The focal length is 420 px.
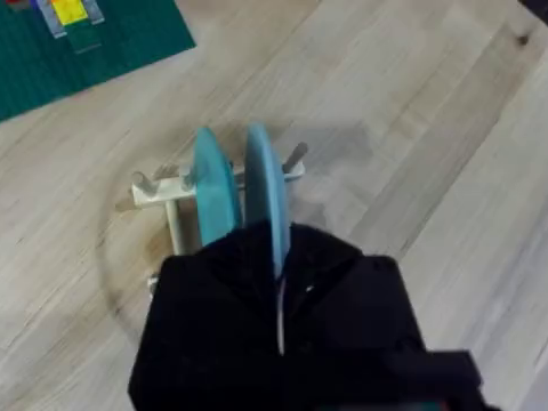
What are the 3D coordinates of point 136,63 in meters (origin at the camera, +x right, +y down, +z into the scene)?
(-0.106, -0.110, 0.321)

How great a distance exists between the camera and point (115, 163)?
311 millimetres

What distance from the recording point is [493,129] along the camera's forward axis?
0.360 meters

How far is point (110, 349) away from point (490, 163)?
33.4 cm

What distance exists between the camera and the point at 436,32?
36.4 cm

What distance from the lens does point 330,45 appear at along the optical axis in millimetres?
348

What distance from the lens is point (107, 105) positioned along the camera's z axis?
0.316 m

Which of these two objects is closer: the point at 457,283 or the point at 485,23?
the point at 457,283

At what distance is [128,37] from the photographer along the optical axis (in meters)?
0.322

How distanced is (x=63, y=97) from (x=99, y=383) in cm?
20.8

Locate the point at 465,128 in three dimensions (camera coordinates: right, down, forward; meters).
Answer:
(0.163, -0.066, 0.356)

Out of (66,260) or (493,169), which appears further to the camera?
(493,169)

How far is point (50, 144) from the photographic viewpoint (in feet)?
1.005

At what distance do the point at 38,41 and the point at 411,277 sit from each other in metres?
0.339

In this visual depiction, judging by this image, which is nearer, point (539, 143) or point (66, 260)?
point (66, 260)

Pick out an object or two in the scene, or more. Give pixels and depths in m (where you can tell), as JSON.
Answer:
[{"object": "rack", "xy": [174, 188], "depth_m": 0.302}, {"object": "blue plate", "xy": [262, 188]}]

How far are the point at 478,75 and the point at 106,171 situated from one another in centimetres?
32.1

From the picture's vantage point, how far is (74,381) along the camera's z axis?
289 mm
